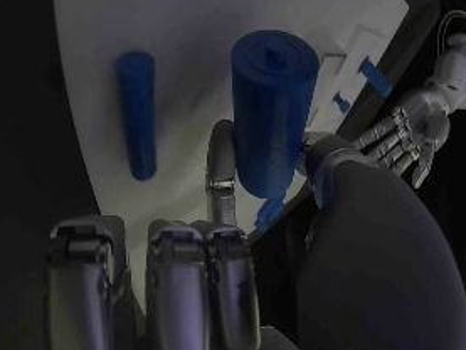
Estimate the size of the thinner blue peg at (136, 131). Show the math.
Physical span ~ 4.9 cm
Edges: (134, 51), (138, 180)
Apparent span = sqrt((138 - 134)**2 + (180 - 51)**2) = 129 px
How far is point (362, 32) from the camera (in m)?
0.186
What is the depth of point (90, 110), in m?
0.073
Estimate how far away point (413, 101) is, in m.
0.330
